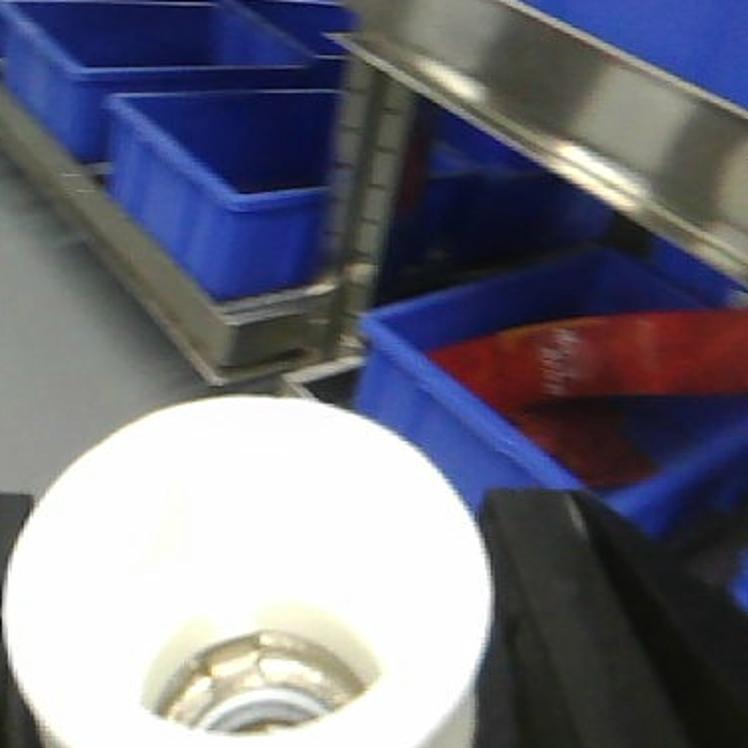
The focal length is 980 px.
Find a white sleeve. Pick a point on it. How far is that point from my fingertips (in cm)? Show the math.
Where the fingertips would meet: pixel (257, 539), depth ≈ 12.0 cm
White sleeve: pixel (246, 553), depth ≈ 10.8 cm
Forward = object depth - fingertip depth = 10.8 - 12.0 = -1.2 cm
Right of the fingertips ≈ -0.1 cm
Down from the fingertips ≈ -0.1 cm
Total distance = √(forward² + right² + down²) = √((-1.2)² + (-0.1)² + (-0.1)²) = 1.2 cm
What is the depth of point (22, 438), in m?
1.574
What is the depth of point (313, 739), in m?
0.079
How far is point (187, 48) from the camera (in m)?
2.064
